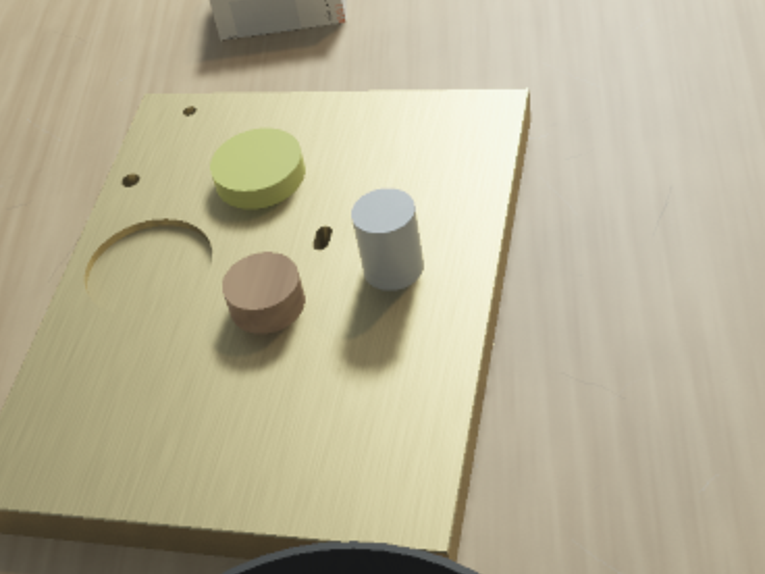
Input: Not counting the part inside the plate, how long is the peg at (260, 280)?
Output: Around 1.3 centimeters.
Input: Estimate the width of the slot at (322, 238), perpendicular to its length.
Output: Around 0.6 centimeters.
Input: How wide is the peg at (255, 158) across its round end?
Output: Around 3.6 centimeters.
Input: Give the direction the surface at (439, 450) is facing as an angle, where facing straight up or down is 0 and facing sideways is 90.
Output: Around 0 degrees.
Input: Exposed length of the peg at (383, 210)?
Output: Around 2.8 centimeters.
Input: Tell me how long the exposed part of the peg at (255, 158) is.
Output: Around 0.9 centimeters.
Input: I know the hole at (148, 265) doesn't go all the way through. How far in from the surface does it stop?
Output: Around 0.4 centimeters.
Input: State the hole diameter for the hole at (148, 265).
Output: Around 5.0 centimeters.
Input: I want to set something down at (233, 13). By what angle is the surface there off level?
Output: Around 90 degrees.
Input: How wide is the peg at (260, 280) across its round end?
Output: Around 2.7 centimeters.
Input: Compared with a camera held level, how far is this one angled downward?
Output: Around 46 degrees.
